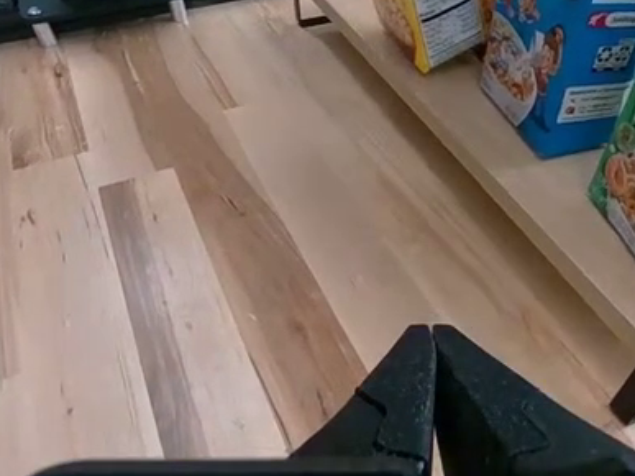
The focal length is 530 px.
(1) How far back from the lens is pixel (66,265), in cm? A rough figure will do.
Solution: 29 cm.
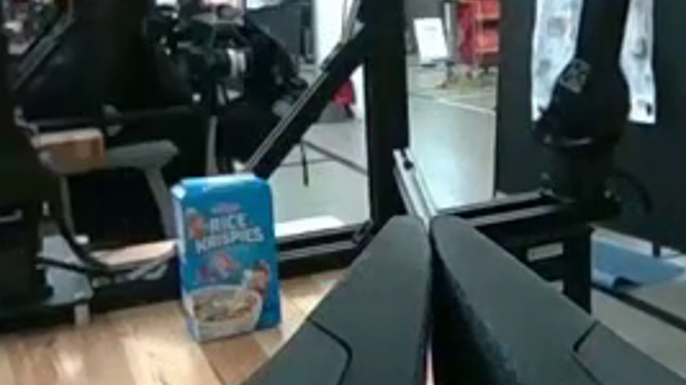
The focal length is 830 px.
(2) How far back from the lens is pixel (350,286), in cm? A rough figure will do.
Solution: 8 cm.
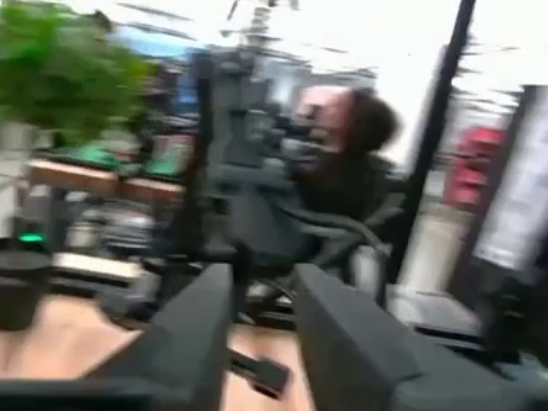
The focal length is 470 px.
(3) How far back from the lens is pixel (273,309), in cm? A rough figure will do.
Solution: 81 cm.
